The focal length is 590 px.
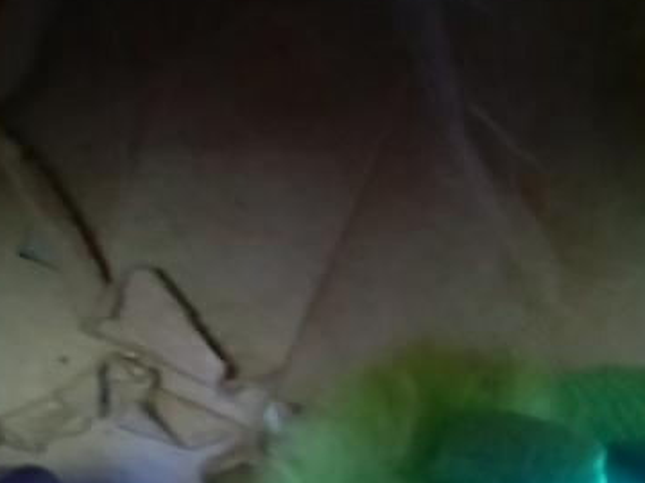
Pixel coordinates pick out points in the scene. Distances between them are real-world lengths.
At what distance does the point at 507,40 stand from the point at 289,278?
0.040 m

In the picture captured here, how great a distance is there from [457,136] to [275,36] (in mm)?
26

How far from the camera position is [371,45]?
0.075m

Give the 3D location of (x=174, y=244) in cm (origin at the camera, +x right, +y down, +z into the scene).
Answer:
(-1.9, 0.0, 7.4)

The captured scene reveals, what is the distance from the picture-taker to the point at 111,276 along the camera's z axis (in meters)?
0.073

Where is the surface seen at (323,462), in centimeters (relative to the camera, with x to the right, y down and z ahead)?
(0.0, 2.7, 7.0)

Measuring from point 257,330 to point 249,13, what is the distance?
40 millimetres

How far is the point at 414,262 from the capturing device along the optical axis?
0.241ft

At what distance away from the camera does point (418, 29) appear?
0.076 m

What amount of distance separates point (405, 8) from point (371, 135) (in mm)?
17

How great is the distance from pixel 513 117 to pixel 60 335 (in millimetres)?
63

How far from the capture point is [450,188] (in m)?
0.074

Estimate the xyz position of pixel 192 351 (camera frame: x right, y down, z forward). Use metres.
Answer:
(-0.016, 0.014, 0.072)

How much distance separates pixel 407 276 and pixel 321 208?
0.013m

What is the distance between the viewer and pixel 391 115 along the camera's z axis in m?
0.074

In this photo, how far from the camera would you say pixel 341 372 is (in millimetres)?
72

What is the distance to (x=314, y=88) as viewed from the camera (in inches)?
2.93

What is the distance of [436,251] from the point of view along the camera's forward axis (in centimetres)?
7.4
